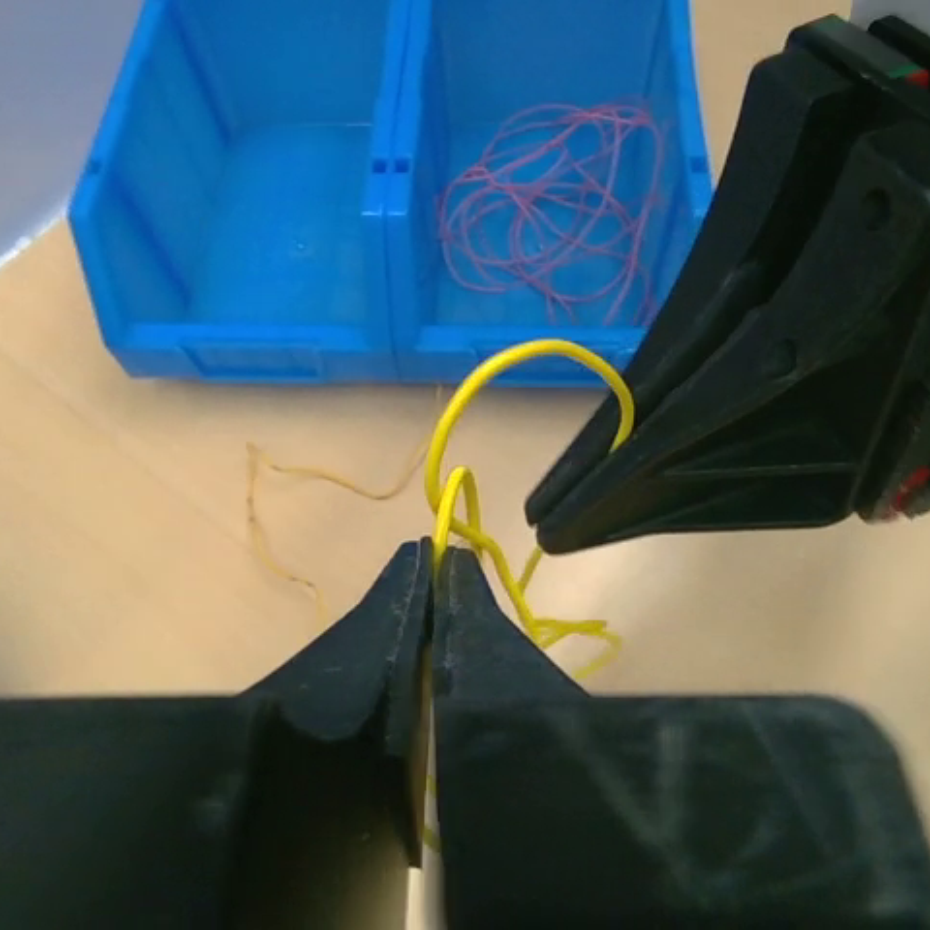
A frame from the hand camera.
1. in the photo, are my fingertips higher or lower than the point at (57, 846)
higher
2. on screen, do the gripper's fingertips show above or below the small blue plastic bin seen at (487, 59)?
below
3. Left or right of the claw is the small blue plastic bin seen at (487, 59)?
right
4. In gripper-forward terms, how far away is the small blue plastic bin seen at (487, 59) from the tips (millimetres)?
427 millimetres
